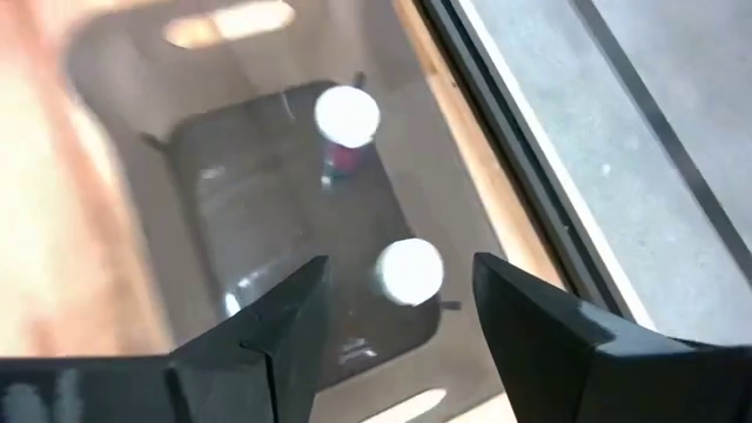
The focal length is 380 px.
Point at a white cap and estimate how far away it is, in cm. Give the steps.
Position in the image: (346, 111)
Edge pixels: (315, 103), (376, 127)
Size in pixels = sqrt((376 - 315)^2 + (127 - 103)^2) = 66 px
Physical size ≈ 2.9 cm
Distance = focal length * physical size / size in pixels = 380 * 2.9 / 66 = 16.7 cm
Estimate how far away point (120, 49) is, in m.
0.16
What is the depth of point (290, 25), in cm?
19.5
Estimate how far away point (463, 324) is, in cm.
22.3
